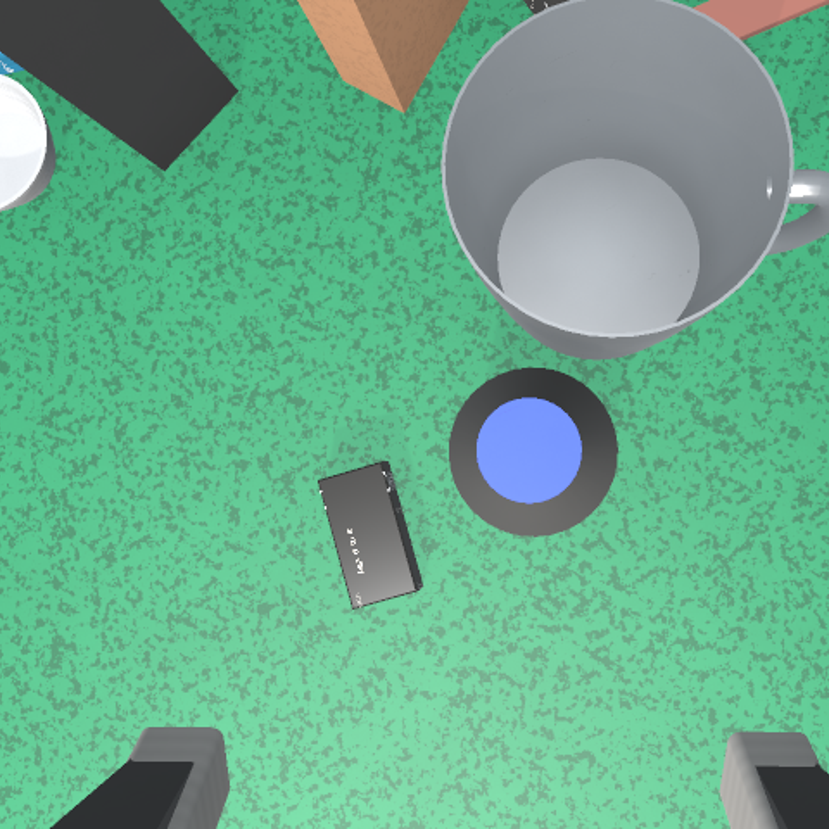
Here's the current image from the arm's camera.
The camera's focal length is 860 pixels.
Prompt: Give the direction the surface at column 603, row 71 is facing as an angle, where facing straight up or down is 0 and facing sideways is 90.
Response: 87°

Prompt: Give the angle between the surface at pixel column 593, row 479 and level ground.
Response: 57°

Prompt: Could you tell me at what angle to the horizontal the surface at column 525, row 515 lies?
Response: 57°

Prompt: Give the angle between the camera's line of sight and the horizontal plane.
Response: 80°

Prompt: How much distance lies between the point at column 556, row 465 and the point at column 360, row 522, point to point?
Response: 12.8 centimetres

